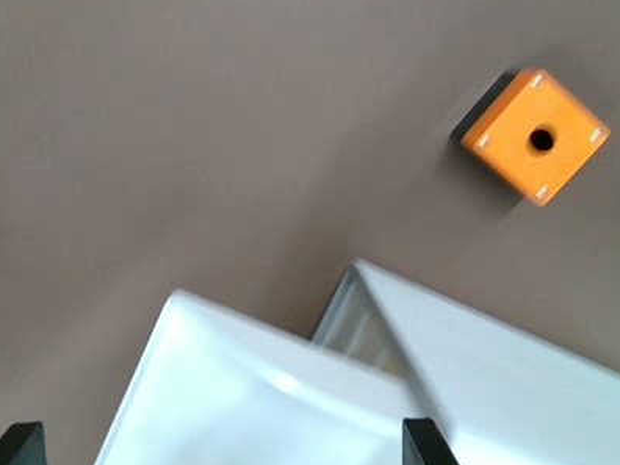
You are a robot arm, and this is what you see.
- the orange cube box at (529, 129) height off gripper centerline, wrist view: 3.4 inches up
